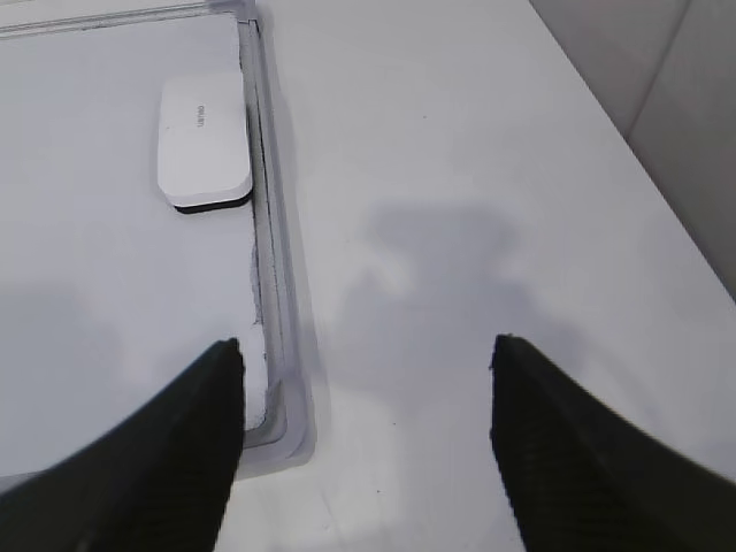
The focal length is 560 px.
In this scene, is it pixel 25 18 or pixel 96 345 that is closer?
pixel 96 345

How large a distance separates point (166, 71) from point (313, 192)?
0.193 meters

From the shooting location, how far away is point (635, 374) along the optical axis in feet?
1.079

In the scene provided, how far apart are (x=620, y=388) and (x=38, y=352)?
33.8 cm

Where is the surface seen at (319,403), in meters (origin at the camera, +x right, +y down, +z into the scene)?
(-0.029, 0.084, 0.322)

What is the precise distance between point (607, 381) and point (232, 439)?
27.3 cm

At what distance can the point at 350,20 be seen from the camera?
55.1 centimetres

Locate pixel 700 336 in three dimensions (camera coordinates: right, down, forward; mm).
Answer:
(199, 49, 343)

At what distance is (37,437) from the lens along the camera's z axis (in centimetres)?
30.4

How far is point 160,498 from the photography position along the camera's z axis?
0.250 ft

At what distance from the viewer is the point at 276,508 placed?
0.949ft

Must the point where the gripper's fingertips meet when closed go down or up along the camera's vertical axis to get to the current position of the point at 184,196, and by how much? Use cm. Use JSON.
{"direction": "up", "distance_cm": 6.5}

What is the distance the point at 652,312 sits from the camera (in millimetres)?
353

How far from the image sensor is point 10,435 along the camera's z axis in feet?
0.999

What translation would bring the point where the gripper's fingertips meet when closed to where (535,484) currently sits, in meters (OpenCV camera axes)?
(0.029, 0.013, -0.025)

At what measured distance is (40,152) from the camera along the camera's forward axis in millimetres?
437

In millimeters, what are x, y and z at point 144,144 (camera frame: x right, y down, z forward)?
(-176, -86, 440)

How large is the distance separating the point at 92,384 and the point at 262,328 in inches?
3.88

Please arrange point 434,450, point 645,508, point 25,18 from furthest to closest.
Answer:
point 25,18 → point 434,450 → point 645,508

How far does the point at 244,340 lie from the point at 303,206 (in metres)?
0.119

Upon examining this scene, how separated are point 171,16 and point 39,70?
0.129 meters

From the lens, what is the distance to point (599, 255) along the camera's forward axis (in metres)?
0.379

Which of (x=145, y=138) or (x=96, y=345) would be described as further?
(x=145, y=138)

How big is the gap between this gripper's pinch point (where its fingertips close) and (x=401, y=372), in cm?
21.6

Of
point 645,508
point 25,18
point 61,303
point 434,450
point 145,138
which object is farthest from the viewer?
point 25,18

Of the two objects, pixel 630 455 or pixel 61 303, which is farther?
pixel 61 303

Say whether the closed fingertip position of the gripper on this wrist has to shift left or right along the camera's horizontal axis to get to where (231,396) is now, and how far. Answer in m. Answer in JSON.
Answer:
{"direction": "left", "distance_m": 0.026}
